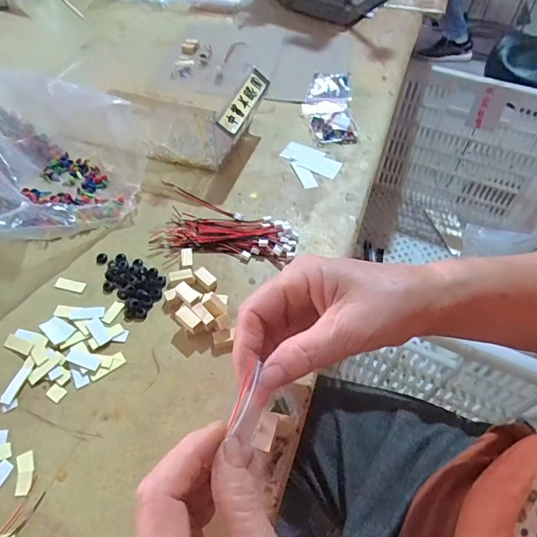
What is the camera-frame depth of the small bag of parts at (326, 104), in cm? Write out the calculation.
Edges: (329, 74), (329, 143)
Actual size parallel to the image plane ~ 9.2 cm
Size in the image = 143 - 74 = 69 px
Focal length ~ 410 px
Distance = focal length * actual size / size in the image = 410 * 9.2 / 69 = 54.7 cm
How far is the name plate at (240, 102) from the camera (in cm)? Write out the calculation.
Edges: (264, 75), (225, 131)
Actual size parallel to the image plane ~ 7.6 cm
Size in the image = sqrt((264 - 225)**2 + (131 - 75)**2) = 68 px
Distance = focal length * actual size / size in the image = 410 * 7.6 / 68 = 45.8 cm
